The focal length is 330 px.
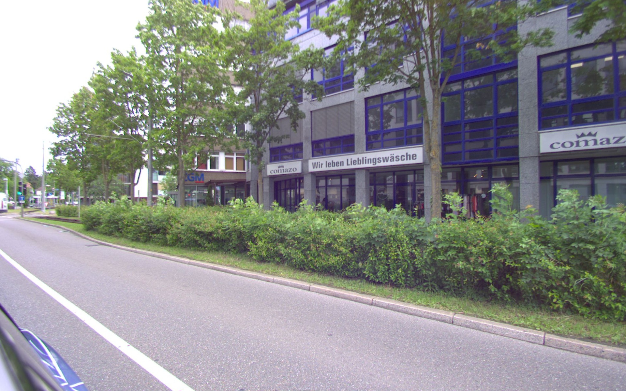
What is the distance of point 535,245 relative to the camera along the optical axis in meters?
3.98

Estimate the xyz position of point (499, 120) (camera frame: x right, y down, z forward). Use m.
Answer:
(7.95, -3.02, 13.56)

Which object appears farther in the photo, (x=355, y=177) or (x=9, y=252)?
(x=355, y=177)

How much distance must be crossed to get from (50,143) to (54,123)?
98.0 inches

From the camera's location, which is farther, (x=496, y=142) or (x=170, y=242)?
(x=496, y=142)

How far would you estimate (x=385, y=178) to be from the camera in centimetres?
2144

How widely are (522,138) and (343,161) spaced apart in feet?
26.9

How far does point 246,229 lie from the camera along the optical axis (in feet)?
25.7

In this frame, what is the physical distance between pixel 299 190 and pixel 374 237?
1832 cm

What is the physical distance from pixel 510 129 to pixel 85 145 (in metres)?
35.7

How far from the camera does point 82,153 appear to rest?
37.7 meters

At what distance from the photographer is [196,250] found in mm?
9278

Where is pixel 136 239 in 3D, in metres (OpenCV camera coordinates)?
(-6.39, 1.62, 12.07)

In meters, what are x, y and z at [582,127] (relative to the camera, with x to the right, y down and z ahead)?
(9.45, -2.23, 11.22)

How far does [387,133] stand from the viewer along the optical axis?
1631 centimetres

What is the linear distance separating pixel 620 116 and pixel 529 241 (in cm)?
1053

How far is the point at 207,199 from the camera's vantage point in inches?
1045

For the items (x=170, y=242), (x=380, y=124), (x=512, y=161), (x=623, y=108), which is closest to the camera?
(x=170, y=242)

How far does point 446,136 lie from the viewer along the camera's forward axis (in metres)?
15.0

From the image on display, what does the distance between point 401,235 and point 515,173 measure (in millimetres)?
13001

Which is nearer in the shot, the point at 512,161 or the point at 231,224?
the point at 231,224

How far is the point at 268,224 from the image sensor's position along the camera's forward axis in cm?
812

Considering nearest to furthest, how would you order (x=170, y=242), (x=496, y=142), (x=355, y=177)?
(x=170, y=242)
(x=496, y=142)
(x=355, y=177)
